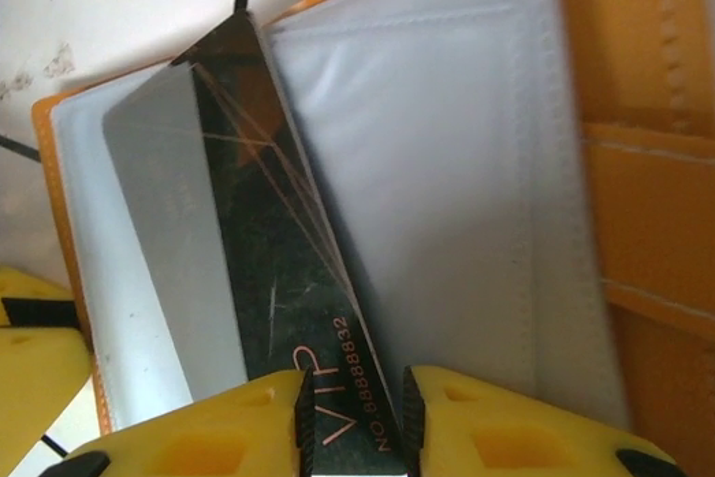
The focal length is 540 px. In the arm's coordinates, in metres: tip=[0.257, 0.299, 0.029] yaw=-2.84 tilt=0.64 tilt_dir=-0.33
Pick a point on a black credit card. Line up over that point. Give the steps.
Black credit card: at (272, 275)
Going straight down, the gripper lands at: (359, 395)
Offset right in the picture ≈ -0.018 m
Offset up in the picture ≈ 0.019 m
Picture right, in the arm's axes = (cos(yaw), sin(yaw)) = (cos(-2.84), sin(-2.84)) = (-0.955, -0.297)
Picture up, in the arm's axes = (-sin(yaw), cos(yaw)) = (0.297, -0.955)
Move = offset right × picture right + offset up × picture up = -0.018 × (-0.955, -0.297) + 0.019 × (0.297, -0.955) = (0.023, -0.013) m
New position = tip + move = (0.257, 0.299) + (0.023, -0.013) = (0.280, 0.286) m
Distance to move = √(0.023² + (-0.013)²) = 0.026 m
Lined up before the move (within 0.02 m)? 0.026 ≥ 0.02, so no
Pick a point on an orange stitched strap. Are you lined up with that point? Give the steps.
Orange stitched strap: at (674, 234)
Going straight down, the gripper lands at: (359, 395)
Offset right in the picture ≈ 0.045 m
Offset up in the picture ≈ 0.031 m
Picture right, in the arm's axes = (cos(yaw), sin(yaw)) = (cos(-2.84), sin(-2.84)) = (-0.955, -0.297)
Picture up, in the arm's axes = (-sin(yaw), cos(yaw)) = (0.297, -0.955)
Move = offset right × picture right + offset up × picture up = 0.045 × (-0.955, -0.297) + 0.031 × (0.297, -0.955) = (-0.034, -0.043) m
New position = tip + move = (0.257, 0.299) + (-0.034, -0.043) = (0.223, 0.256) m
Distance to move = √((-0.034)² + (-0.043)²) = 0.055 m
Lined up (within 0.02 m)? 0.055 ≥ 0.02, so no
